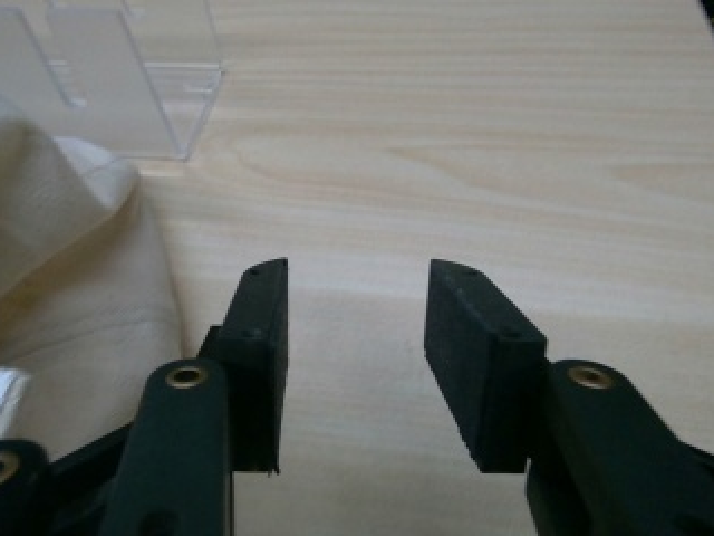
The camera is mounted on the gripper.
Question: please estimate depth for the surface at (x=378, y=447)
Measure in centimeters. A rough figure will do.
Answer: 14 cm

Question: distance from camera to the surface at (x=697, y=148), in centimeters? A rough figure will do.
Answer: 20 cm

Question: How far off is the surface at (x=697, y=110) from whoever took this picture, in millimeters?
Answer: 216 mm

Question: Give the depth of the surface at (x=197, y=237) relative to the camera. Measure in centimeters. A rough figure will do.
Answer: 19 cm

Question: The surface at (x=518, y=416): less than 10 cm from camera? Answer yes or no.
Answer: yes

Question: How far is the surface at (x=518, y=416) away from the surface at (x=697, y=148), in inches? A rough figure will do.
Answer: 7 in

